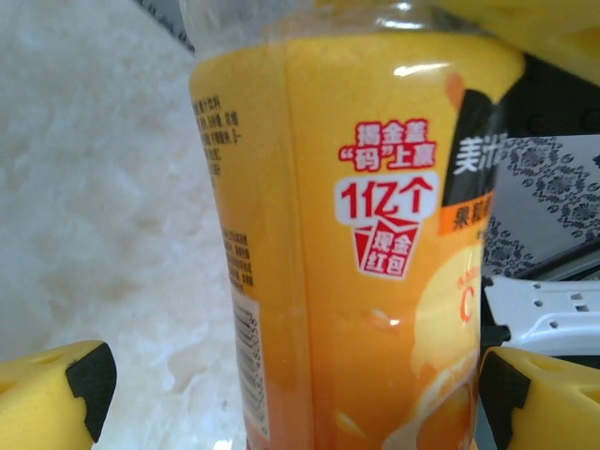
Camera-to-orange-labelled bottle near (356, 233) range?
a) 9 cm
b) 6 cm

b

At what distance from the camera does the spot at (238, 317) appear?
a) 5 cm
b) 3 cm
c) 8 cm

c

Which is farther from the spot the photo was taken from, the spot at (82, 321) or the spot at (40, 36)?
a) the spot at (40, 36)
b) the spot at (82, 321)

a

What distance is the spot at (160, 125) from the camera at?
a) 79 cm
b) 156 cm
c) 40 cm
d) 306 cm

c

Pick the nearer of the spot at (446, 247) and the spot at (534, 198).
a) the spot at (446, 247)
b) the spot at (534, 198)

a

